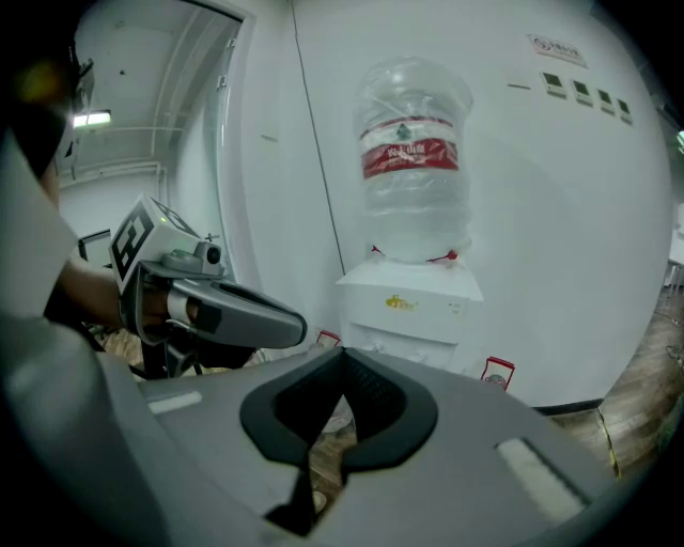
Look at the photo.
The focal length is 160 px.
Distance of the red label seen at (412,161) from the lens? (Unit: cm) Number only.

23.5

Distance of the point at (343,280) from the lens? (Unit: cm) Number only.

36.6

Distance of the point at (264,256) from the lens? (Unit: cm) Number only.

66.3

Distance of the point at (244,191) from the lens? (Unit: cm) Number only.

55.3

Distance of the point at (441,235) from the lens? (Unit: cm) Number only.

29.0

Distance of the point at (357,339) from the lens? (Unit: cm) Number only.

41.7

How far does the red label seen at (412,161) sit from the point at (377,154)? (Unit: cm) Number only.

6.8

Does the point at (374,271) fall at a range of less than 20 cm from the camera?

No

